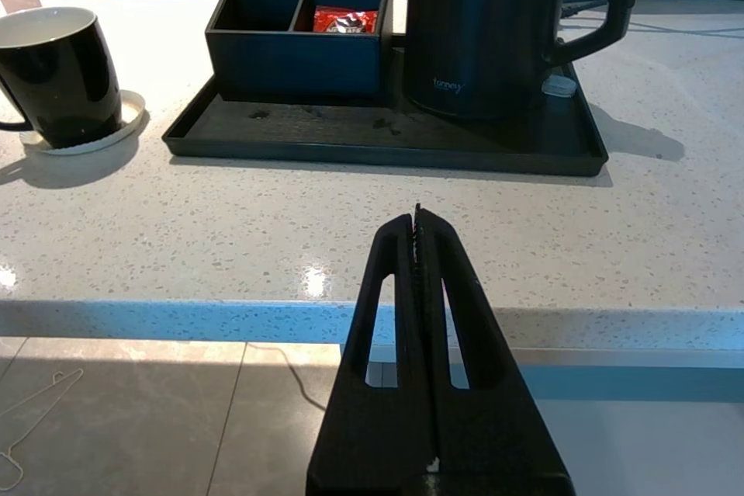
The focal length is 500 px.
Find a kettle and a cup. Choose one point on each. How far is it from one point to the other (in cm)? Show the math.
Kettle: pixel (486, 50), depth ≈ 40.1 cm
Cup: pixel (39, 46), depth ≈ 36.5 cm
Offset across the image ≈ 33.7 cm
Depth offset = 40.1 − 36.5 = 3.6 cm
Total distance = √(offset across the image² + depth offset²) = √(33.7² + 3.6²) = 33.9 cm
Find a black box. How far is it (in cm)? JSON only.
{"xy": [280, 59], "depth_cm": 46.2}
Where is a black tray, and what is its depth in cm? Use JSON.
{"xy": [335, 131], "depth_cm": 43.6}
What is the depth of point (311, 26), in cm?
49.5
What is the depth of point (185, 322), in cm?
30.2
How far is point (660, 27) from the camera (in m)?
0.587
